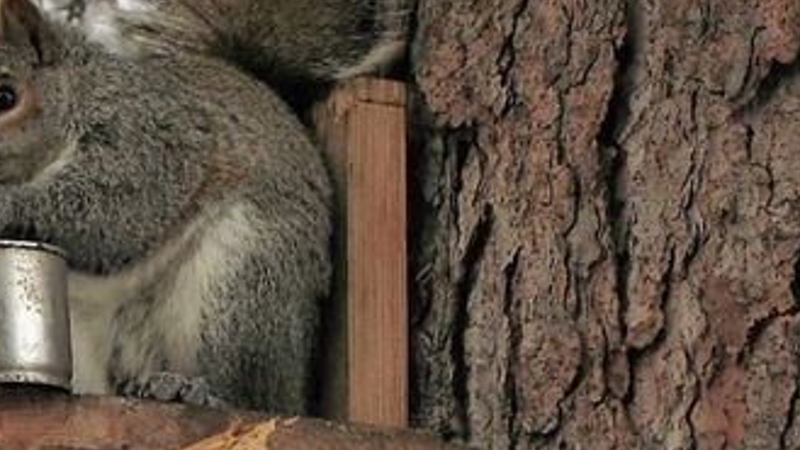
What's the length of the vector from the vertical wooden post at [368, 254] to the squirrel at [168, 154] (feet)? 0.3
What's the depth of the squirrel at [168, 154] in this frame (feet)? 5.1
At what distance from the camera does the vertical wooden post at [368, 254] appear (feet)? 5.1
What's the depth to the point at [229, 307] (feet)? 5.0
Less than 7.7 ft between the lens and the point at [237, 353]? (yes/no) yes
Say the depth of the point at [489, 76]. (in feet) 5.0
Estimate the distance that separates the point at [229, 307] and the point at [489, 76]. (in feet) 0.5
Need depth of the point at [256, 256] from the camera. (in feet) 5.0
